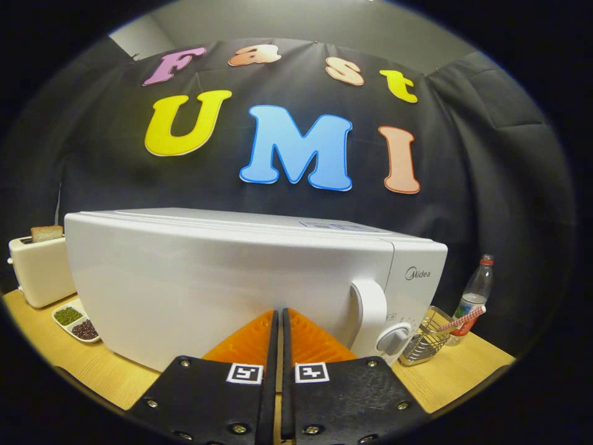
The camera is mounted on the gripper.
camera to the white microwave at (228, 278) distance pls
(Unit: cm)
Approx. 12.5 cm.
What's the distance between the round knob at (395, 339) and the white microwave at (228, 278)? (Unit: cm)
Approx. 16.1 cm.
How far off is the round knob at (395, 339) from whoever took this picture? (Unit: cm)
Approx. 14.1 cm.
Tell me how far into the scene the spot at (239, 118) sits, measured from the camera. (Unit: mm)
Approx. 557 mm.
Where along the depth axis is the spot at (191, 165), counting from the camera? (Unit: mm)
Approx. 538 mm.
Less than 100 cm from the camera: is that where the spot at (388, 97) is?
Yes.
